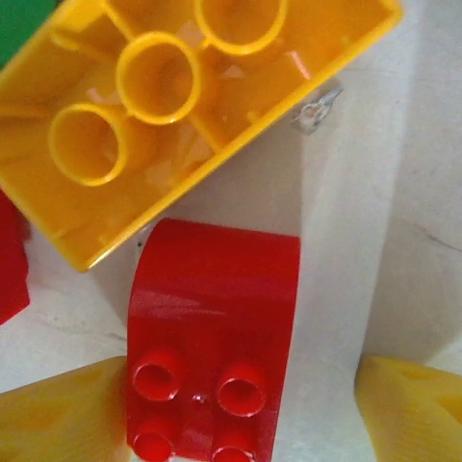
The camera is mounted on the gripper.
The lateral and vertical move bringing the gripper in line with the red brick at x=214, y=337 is 0.3 inches to the left and 0.9 inches up.
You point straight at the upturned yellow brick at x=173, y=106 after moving 0.5 inches to the left and 2.5 inches up.
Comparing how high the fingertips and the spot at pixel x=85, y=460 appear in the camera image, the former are higher.
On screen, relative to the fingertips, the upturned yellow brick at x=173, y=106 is higher.
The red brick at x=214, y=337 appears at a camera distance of 2.8 inches.
